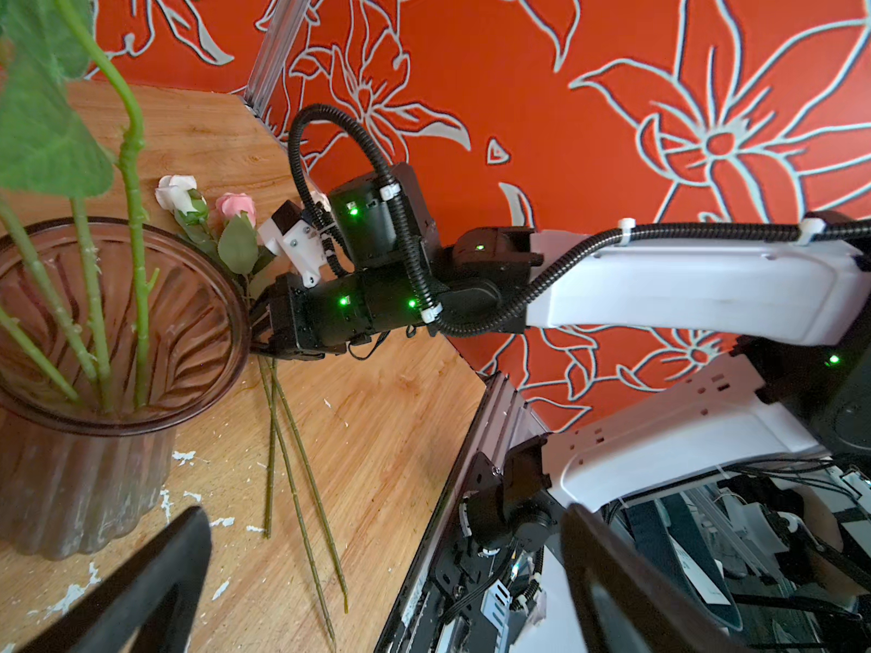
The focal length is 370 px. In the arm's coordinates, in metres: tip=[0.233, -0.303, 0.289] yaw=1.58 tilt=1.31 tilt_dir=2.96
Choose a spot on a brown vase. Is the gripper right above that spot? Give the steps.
Brown vase: pixel (78, 463)
Going straight down, the gripper lands at: (155, 641)
Gap right in the image ≈ -0.081 m
Gap up in the image ≈ 0.048 m
Image right, in the arm's axes = (cos(yaw), sin(yaw)) = (cos(1.58), sin(1.58)) = (-0.009, 1.000)
Image up, in the arm's axes = (-sin(yaw), cos(yaw)) = (-1.000, -0.009)
Move = gap right × image right + gap up × image up = -0.081 × (-0.009, 1.000) + 0.048 × (-1.000, -0.009) = (-0.047, -0.081) m
Goal = tip + move = (0.233, -0.303) + (-0.047, -0.081) = (0.186, -0.384) m
Length of the move = √((-0.047)² + (-0.081)²) = 0.094 m
Lined up (within 0.02 m)? 0.094 ≥ 0.02, so no
